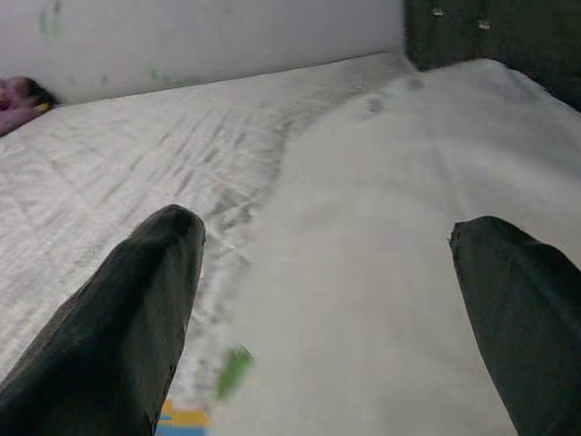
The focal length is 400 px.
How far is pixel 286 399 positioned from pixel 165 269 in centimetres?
15.6

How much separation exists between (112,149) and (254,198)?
502 mm

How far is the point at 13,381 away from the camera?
55mm

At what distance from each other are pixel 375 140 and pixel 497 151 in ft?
0.336

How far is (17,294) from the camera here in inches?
21.33

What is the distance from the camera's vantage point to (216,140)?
89.2 centimetres

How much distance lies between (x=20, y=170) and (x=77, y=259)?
0.534 m

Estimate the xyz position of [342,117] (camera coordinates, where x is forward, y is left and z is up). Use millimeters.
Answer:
(429, -56, 107)

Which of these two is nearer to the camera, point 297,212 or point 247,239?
point 297,212

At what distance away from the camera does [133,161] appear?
87.4 cm

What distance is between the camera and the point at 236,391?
0.244 m

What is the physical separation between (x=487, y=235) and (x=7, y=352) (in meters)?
0.528

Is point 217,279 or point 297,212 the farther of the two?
point 217,279

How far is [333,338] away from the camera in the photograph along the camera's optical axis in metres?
0.207

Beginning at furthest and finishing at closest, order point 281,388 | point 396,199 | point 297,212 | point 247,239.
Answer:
point 247,239 → point 297,212 → point 396,199 → point 281,388

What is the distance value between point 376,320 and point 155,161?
750 mm

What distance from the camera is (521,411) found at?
0.075 meters

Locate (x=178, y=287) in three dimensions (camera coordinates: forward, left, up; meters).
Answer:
(0.084, 0.023, -0.014)

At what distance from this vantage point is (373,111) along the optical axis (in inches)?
15.22

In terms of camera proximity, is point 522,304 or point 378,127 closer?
point 522,304

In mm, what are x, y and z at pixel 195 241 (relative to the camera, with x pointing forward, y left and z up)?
(96, 22, -6)

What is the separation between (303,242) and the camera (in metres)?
0.283

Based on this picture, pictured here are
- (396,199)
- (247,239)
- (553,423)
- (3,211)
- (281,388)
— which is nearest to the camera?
(553,423)
